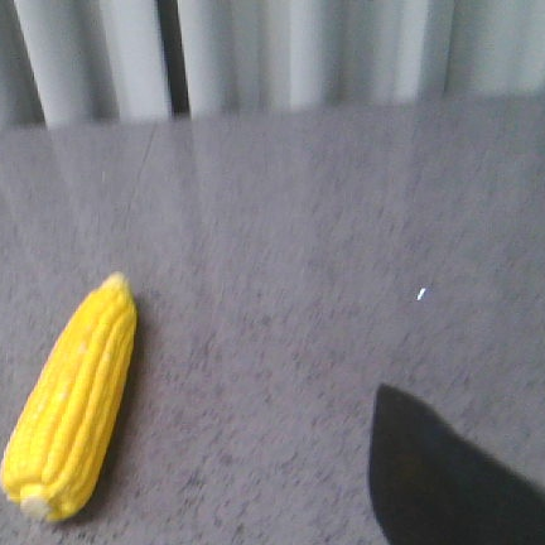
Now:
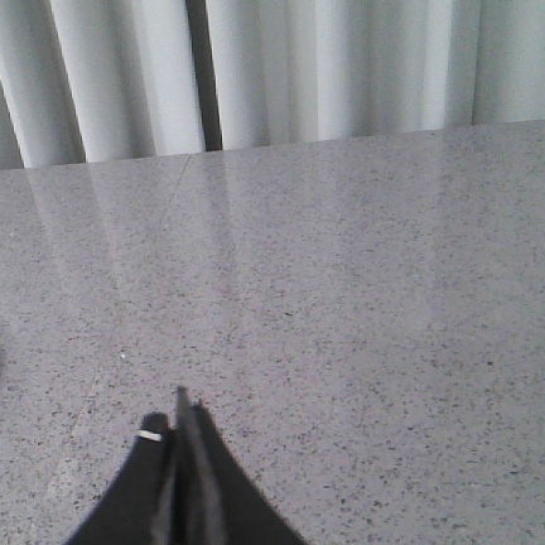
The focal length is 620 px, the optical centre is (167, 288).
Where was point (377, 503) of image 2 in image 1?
[360, 542]
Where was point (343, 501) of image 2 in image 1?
[327, 540]
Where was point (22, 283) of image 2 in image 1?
out of view
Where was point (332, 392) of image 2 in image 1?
[312, 414]
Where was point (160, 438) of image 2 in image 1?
on the gripper
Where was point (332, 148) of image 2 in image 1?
[304, 120]
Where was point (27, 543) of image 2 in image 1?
out of view
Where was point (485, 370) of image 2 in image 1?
[462, 389]
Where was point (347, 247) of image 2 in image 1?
[323, 241]
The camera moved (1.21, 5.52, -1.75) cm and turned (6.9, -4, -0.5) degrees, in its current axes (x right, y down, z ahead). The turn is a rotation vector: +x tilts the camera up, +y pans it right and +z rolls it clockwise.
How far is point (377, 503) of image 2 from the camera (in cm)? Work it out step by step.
Same point in image 1: (360, 542)
Lens distortion: small
With the camera's turn undone = (360, 542) rotated by (-6.9, 4, 0.5) degrees = (419, 644)
Disparity in y = 644 - 503 = 141 px
Pixels from centre = 644 - 288 = 356 px
Depth = (focal length * move down - pixels from centre * move ahead) / disparity = (620 * 5.52 - 356 * (-1.75)) / 141 = (3422.4 - (-623)) / 141 = 4045.4 / 141 = 28.7 cm
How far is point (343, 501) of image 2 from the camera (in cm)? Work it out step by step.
Same point in image 1: (327, 540)
Lens distortion: small
With the camera's turn undone = (327, 540) rotated by (-6.9, 4, 0.5) degrees = (383, 640)
Disparity in y = 640 - 501 = 139 px
Pixels from centre = 640 - 288 = 352 px
Depth = (focal length * move down - pixels from centre * move ahead) / disparity = (620 * 5.52 - 352 * (-1.75)) / 139 = (3422.4 - (-616)) / 139 = 4038.4 / 139 = 29.1 cm
